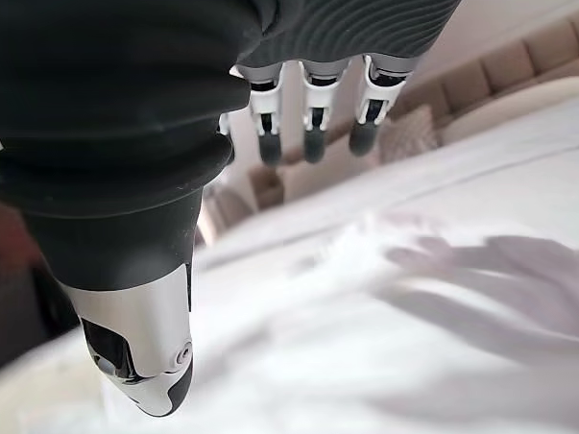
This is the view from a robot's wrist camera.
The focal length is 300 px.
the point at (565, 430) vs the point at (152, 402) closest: the point at (152, 402)
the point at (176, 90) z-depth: 5.3 centimeters
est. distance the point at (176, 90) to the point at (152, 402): 9.2 centimeters
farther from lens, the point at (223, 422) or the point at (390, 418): the point at (223, 422)
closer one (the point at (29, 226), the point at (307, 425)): the point at (29, 226)
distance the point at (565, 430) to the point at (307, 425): 13.2 centimeters
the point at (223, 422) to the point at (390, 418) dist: 11.9 centimeters
